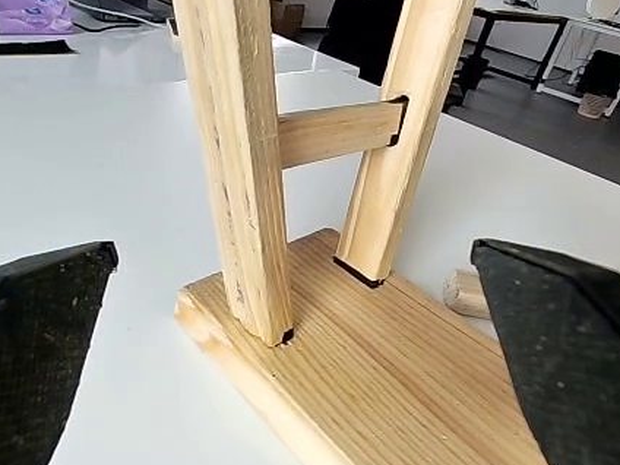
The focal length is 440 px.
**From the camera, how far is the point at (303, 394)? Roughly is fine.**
about 21 centimeters

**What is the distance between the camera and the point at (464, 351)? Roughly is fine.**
about 26 centimeters

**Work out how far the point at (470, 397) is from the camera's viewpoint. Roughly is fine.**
about 23 centimeters

